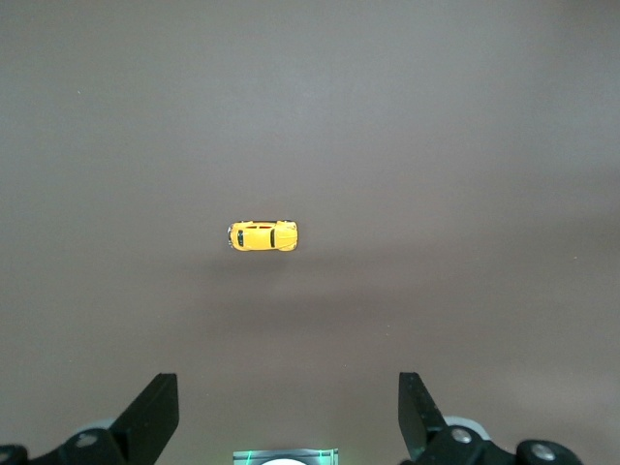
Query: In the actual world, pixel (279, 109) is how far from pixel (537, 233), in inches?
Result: Just about 18.6 in.
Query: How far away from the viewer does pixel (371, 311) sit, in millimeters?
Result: About 647 mm.
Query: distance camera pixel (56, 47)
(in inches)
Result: About 21.7 in from the camera.
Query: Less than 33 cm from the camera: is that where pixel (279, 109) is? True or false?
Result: false
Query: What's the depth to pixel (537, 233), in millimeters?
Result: It's roughly 628 mm from the lens.
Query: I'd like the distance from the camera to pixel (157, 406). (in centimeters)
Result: It's roughly 13.1 cm from the lens.
